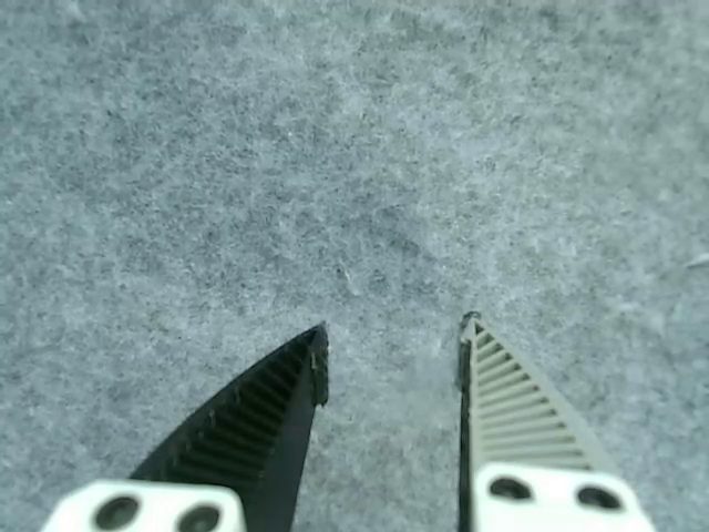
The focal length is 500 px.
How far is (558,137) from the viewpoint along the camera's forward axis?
130 millimetres

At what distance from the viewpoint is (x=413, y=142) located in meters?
0.133

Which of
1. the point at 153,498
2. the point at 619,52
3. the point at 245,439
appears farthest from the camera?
the point at 619,52

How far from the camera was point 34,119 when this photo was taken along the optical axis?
0.141 metres

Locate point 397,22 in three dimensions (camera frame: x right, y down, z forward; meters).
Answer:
(0.011, -0.063, 0.130)

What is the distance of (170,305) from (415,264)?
7.2cm

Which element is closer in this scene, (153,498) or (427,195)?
(153,498)

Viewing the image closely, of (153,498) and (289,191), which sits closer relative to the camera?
(153,498)

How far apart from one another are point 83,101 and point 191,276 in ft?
0.184

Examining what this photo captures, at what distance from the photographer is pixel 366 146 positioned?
0.440 ft

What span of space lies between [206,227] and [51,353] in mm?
62

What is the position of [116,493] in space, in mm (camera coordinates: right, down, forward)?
(-34, 32, 72)

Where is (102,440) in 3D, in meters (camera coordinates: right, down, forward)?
(-0.077, 0.053, 0.153)

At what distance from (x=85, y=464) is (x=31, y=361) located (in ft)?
0.117

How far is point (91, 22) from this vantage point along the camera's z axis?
136 mm

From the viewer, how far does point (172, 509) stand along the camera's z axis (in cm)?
6.9

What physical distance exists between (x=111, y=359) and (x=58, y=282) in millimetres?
27

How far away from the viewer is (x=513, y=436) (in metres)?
0.089

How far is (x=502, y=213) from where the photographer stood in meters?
0.134

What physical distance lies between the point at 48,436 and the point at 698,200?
0.197 meters

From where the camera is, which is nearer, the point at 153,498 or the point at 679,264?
the point at 153,498

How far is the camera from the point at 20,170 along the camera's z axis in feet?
0.469

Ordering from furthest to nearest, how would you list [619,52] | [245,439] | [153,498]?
1. [619,52]
2. [245,439]
3. [153,498]
